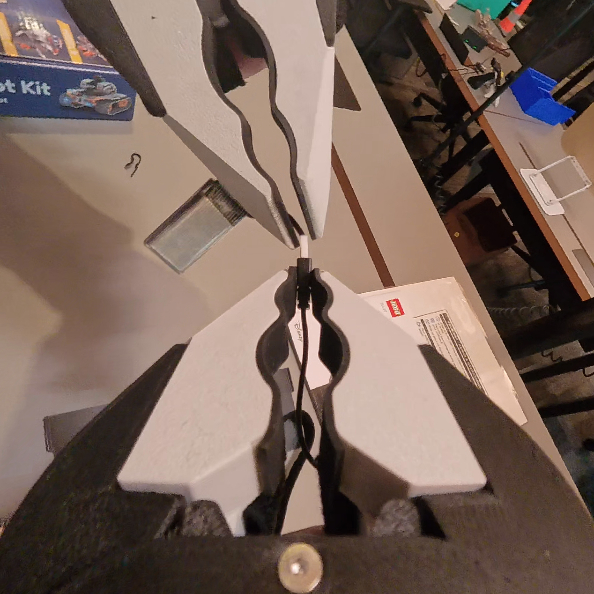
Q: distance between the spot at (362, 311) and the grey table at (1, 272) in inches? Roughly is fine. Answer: Roughly 12 in
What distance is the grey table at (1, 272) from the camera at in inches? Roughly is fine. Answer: Roughly 12 in
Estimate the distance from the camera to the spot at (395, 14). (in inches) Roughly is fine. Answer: Roughly 68 in
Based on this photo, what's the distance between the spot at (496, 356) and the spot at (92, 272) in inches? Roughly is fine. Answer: Roughly 20 in
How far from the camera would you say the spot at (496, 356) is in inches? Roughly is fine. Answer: Roughly 20 in
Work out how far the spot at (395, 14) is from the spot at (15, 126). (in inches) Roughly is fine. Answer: Roughly 74 in
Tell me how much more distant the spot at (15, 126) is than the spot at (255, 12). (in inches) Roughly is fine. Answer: Roughly 9 in
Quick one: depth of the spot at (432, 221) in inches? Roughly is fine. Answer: Roughly 23 in
